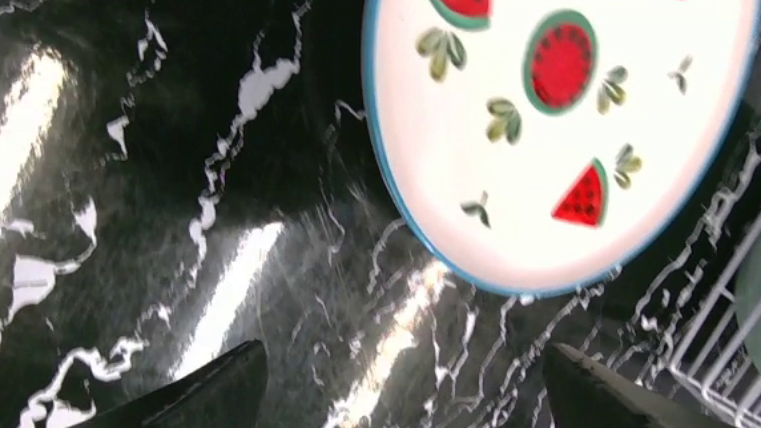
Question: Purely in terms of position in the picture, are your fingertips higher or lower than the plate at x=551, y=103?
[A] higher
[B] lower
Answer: B

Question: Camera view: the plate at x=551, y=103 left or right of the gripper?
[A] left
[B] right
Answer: B

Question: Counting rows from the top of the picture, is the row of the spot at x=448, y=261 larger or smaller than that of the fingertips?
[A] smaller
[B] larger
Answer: A

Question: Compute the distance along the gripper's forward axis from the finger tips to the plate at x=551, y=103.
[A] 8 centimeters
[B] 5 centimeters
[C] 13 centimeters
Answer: C

